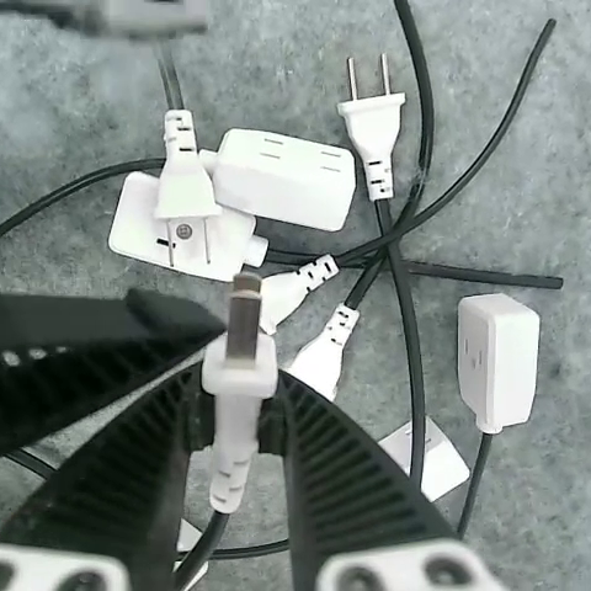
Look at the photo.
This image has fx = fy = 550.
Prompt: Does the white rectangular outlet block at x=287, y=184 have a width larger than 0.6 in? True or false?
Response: True

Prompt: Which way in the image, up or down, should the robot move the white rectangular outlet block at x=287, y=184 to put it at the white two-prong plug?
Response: down

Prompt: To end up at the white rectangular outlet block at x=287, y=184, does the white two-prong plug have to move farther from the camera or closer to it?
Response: farther

